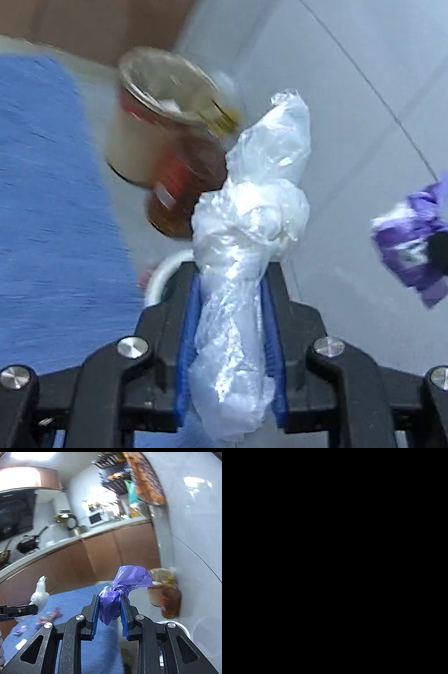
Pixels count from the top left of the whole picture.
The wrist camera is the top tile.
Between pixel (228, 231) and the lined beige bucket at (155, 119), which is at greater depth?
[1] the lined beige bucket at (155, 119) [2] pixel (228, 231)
[1]
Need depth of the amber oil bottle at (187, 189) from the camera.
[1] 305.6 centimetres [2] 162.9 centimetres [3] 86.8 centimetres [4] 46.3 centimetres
[3]
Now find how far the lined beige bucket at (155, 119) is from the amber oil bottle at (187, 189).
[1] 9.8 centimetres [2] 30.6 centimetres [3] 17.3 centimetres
[3]
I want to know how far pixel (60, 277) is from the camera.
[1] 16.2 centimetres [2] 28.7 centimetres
[2]
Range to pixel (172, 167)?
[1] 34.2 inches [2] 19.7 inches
[1]
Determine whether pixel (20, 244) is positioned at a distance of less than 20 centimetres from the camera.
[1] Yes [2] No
[2]
